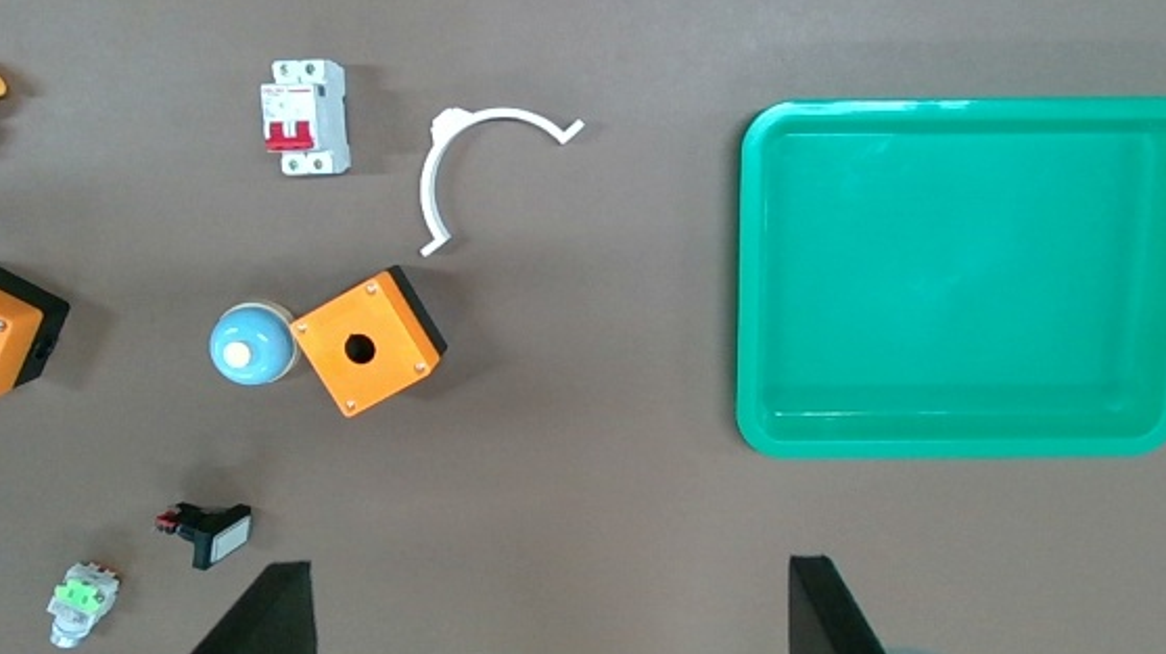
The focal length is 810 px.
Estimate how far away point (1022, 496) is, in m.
0.64
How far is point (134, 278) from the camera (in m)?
0.62
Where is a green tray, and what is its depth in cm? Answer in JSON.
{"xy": [968, 274], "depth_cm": 60.6}
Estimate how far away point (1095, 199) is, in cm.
59.3
